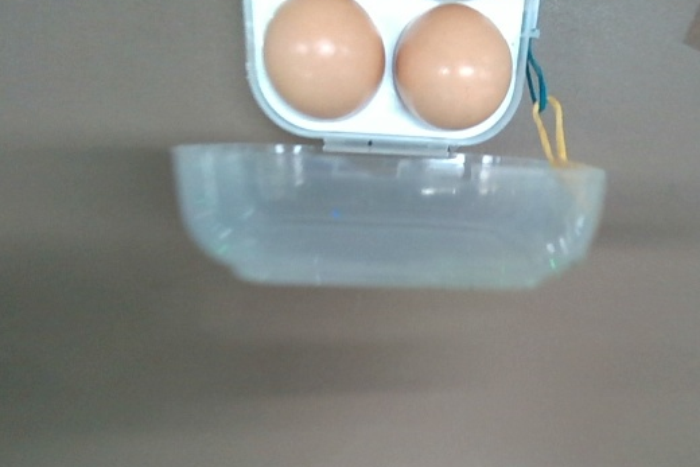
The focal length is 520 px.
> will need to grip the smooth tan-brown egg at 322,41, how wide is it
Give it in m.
Side to side, the width of the smooth tan-brown egg at 322,41 is about 0.042 metres.
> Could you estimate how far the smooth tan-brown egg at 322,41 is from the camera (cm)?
In this image, the depth of the smooth tan-brown egg at 322,41 is roughly 17.1 centimetres.
